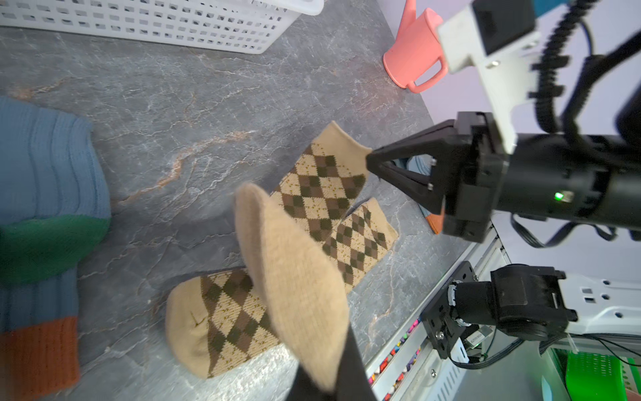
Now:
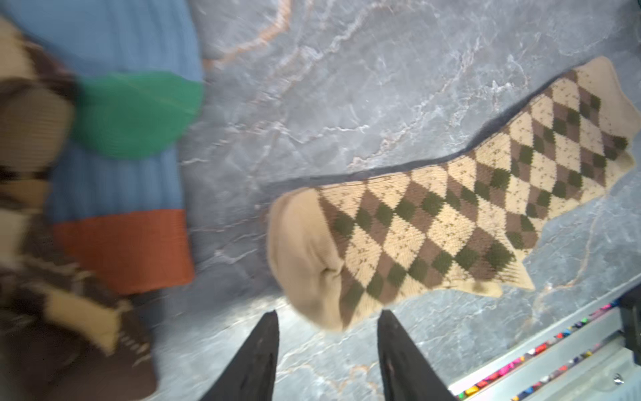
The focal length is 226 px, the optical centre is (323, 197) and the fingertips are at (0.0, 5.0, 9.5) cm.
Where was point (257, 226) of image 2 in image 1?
[148, 317]
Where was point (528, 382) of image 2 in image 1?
[381, 397]
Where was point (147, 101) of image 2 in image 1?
[61, 236]
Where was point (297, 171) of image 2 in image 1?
[184, 268]
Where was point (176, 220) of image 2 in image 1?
[68, 327]
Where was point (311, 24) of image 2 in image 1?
[196, 174]
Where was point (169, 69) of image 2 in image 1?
[83, 213]
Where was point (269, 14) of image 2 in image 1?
[165, 170]
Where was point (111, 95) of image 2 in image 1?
[28, 235]
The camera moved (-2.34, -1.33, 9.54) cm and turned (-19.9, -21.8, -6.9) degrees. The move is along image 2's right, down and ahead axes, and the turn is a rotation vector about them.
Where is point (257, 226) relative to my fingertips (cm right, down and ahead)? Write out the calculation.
Match in image 1: (148, 317)
Lens distortion: small, but non-square pixels can throw off triangulation
Estimated depth ≈ 13.8 cm
Right of the camera ≈ -4.0 cm
Down from the camera ≈ 1.6 cm
Offset = (right, down, depth) - fingertips = (-4.0, 1.6, 13.8) - (0.0, 5.0, 9.5) = (-4.0, -3.4, 4.3) cm
Would the fingertips close on that exact spot? no
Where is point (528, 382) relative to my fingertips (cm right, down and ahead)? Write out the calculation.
Match in image 1: (381, 397)
Lens distortion: small
Without the rotation = (381, 397) rotated by (19.9, 21.8, 6.9) degrees = (442, 313)
Disparity in x = 442 - 528 = -86 px
Pixels from centre = 442 - 323 = 119 px
Depth = (focal length * move right - pixels from centre * move ahead) / disparity = (226 * (-2.34) - 119 * 9.54) / (-86) = (-528.84 - 1135.26) / (-86) = -1664.1 / (-86) = 19.3 cm
Right of the camera ≈ 17.7 cm
Down from the camera ≈ 14.9 cm
Offset = (right, down, depth) - fingertips = (17.7, 14.9, 19.3) - (0.0, 5.0, 9.5) = (17.7, 9.9, 9.8) cm
Would the fingertips close on that exact spot? no
